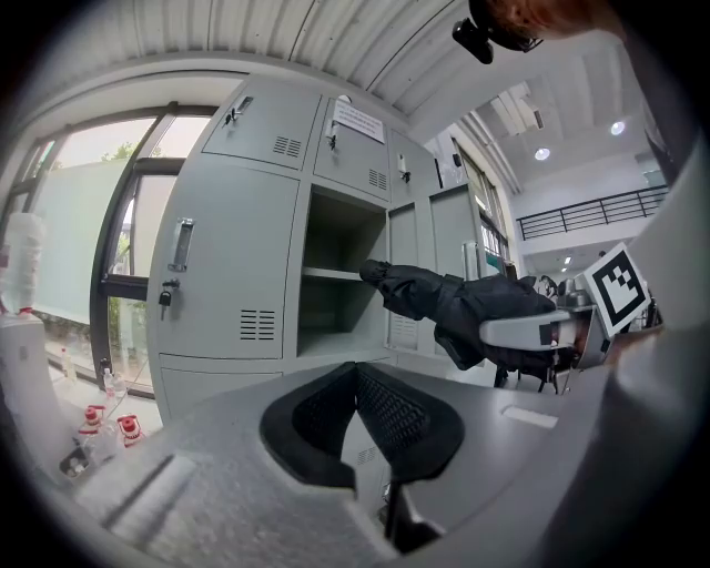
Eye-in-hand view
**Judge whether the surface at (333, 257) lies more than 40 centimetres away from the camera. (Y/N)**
Y

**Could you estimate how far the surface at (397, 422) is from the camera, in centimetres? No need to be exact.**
7 centimetres

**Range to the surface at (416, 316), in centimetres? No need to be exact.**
21 centimetres

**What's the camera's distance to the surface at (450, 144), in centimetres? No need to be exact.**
210 centimetres

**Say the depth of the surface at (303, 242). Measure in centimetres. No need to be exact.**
37 centimetres

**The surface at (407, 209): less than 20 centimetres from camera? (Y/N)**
N

